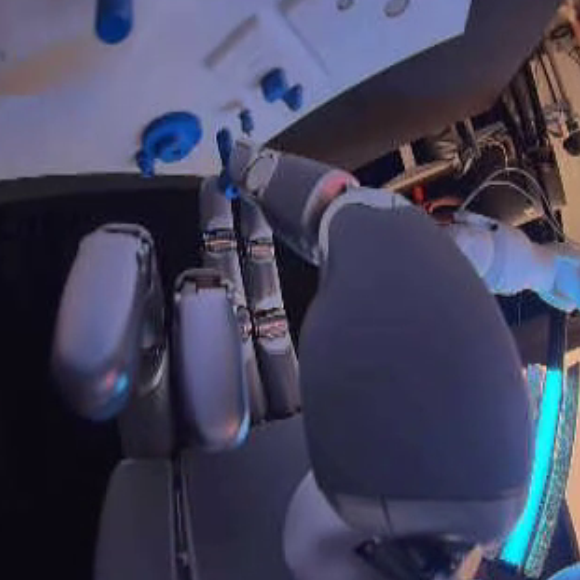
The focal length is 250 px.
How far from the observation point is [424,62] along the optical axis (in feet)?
0.78

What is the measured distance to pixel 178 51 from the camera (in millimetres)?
137

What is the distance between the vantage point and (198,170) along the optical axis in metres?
0.33

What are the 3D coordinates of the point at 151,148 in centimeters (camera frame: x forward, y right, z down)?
(21.2, -13.8, -10.9)

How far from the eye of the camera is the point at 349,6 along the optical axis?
0.14 metres

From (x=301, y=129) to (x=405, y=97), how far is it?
0.592ft

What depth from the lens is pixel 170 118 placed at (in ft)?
0.64

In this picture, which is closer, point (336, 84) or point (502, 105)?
point (336, 84)

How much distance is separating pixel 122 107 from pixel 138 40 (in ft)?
0.20

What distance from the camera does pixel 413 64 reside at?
0.24 meters

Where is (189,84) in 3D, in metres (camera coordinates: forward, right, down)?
(0.173, -0.087, -0.135)

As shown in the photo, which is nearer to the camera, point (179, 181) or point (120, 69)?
point (120, 69)

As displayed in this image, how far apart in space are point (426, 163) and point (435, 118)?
109.9 cm

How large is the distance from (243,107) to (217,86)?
1.83 inches

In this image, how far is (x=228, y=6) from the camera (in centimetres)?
11.8

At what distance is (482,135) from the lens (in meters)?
0.99

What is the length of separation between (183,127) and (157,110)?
0.097 ft

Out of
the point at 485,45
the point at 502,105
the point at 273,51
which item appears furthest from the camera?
the point at 502,105

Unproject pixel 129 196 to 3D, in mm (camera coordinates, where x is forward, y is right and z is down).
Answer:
(303, -227, -100)

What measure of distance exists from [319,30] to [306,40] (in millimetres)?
13

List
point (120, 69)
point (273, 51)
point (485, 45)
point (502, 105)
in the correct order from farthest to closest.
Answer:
point (502, 105) → point (485, 45) → point (273, 51) → point (120, 69)

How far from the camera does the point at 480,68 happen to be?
0.27 metres

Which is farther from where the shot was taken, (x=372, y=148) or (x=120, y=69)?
(x=372, y=148)
